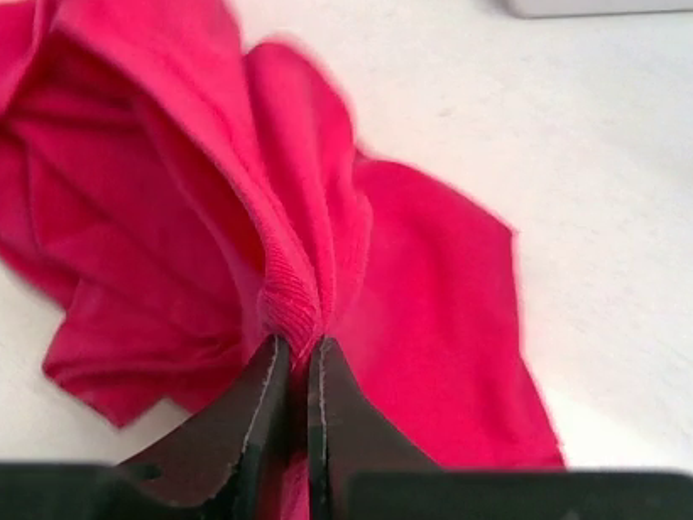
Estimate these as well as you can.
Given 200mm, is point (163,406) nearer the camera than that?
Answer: no
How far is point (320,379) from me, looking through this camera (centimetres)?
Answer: 11.3cm
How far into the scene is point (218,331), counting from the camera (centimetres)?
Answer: 26.1cm
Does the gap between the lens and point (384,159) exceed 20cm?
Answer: yes
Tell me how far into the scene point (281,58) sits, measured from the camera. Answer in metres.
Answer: 0.269m
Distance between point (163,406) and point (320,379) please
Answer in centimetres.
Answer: 17.5cm
